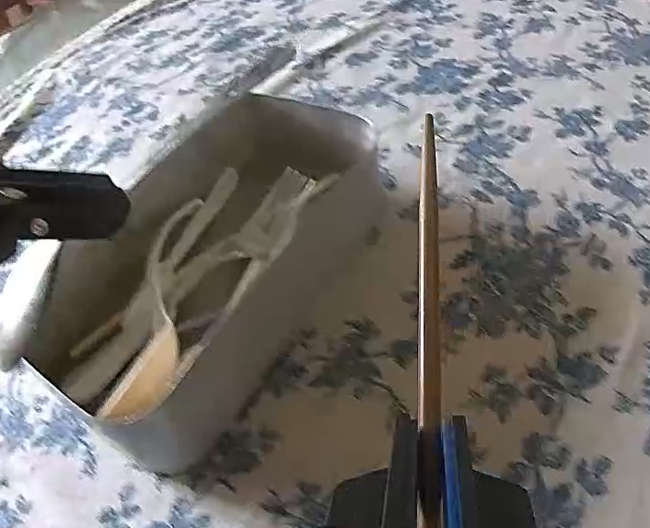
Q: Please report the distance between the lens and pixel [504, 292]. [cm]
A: about 27.9 cm
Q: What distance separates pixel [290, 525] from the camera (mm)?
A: about 219 mm
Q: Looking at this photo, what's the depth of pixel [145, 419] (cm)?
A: about 20.6 cm
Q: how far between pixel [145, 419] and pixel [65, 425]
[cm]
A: about 9.8 cm
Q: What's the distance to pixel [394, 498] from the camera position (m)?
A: about 0.089 m
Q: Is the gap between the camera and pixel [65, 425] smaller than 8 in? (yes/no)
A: no
